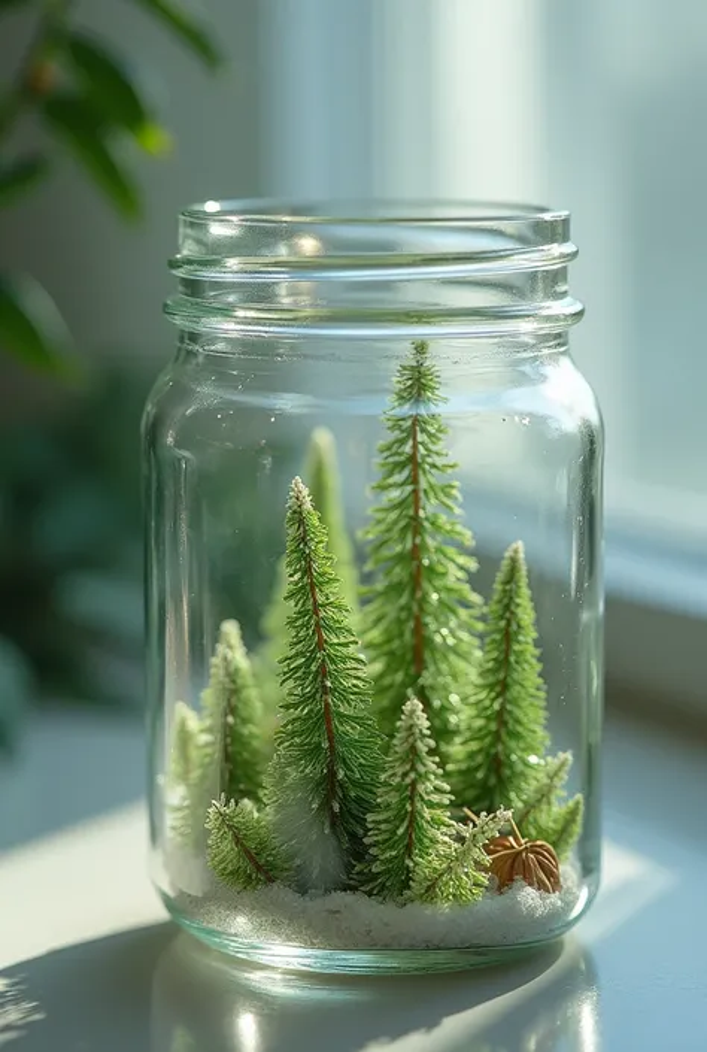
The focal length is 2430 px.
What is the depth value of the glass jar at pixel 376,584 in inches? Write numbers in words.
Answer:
eighteen inches
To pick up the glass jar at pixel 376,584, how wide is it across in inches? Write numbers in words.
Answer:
three inches
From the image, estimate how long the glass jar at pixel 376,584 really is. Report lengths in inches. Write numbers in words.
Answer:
five inches
